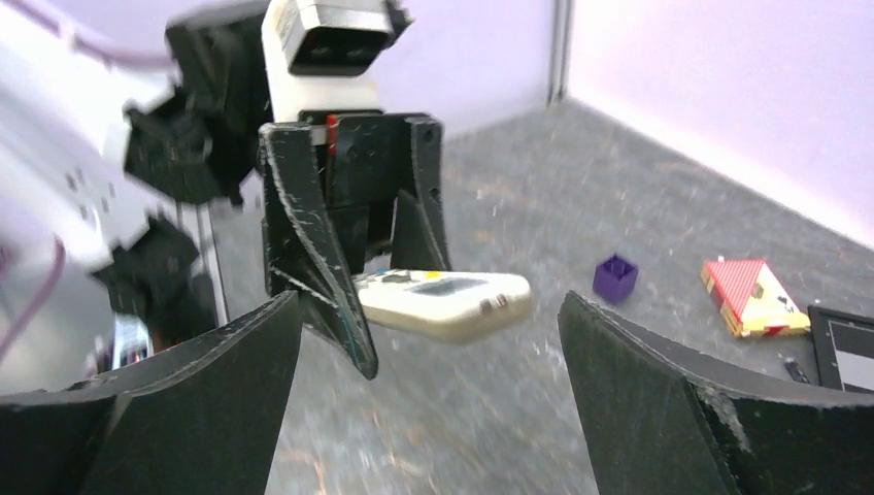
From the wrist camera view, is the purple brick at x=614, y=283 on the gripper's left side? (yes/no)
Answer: no
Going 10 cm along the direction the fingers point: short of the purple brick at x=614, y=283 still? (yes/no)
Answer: yes
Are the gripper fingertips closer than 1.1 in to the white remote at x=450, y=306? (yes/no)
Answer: yes
